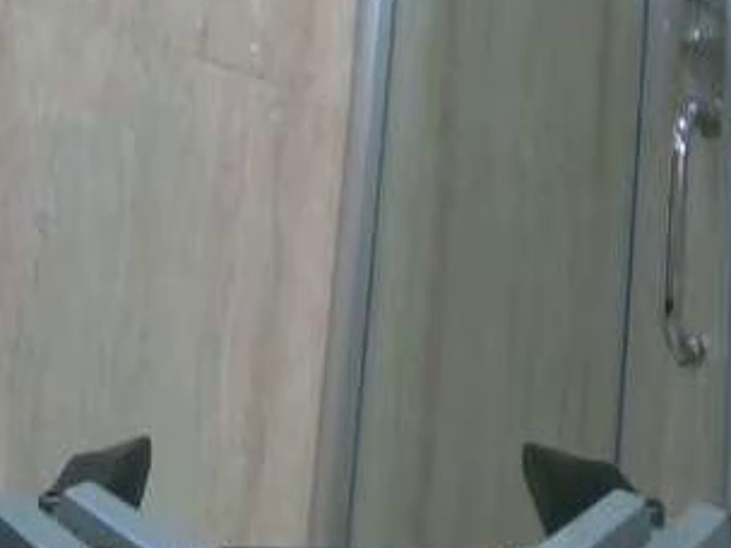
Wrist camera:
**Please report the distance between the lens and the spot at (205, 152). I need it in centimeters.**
About 84 cm.

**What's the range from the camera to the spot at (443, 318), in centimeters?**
The spot at (443, 318) sits about 84 cm away.

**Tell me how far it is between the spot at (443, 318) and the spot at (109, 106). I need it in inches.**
~15 in

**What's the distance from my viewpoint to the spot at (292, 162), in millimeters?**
About 897 mm.

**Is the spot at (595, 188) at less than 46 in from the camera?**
Yes.

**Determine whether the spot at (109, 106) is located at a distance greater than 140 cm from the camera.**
No.

